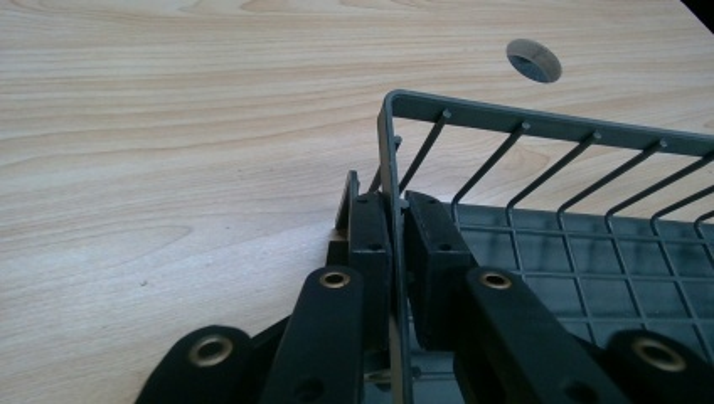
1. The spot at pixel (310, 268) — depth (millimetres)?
Somewhere near 184 mm.
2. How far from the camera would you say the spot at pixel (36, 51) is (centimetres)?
It's 20.7 cm away.
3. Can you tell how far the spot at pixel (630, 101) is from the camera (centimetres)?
Its depth is about 30.3 cm.
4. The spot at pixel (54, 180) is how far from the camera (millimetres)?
Roughly 177 mm from the viewpoint.
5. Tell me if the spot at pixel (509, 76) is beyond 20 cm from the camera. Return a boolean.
True
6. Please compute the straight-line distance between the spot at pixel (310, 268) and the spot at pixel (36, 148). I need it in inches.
My estimate is 5.9 in.
